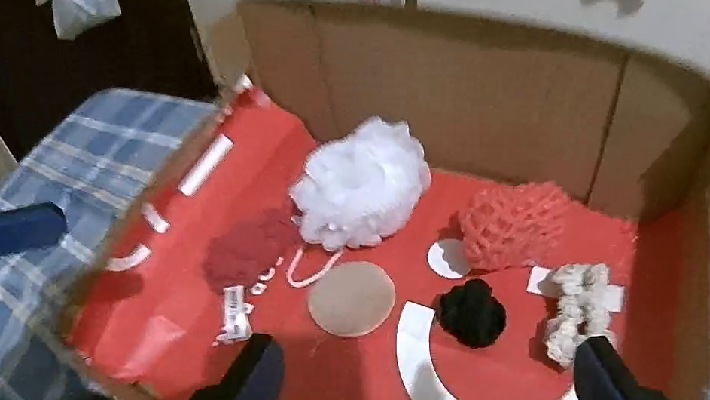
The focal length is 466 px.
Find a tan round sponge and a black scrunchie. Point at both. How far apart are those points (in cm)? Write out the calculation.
Tan round sponge: at (351, 299), depth ≈ 28.8 cm
Black scrunchie: at (471, 315), depth ≈ 25.7 cm
Offset across the image ≈ 7.2 cm
Depth offset = 28.8 − 25.7 = 3.1 cm
Straight-line distance = √(offset across the image² + depth offset²) = √(7.2² + 3.1²) = 7.8 cm
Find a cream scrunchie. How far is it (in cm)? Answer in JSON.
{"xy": [575, 312], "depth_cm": 26.5}
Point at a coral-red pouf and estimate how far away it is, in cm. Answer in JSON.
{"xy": [520, 227], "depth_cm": 27.0}
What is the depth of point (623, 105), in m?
0.267
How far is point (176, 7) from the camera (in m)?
1.361
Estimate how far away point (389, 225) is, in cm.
30.2
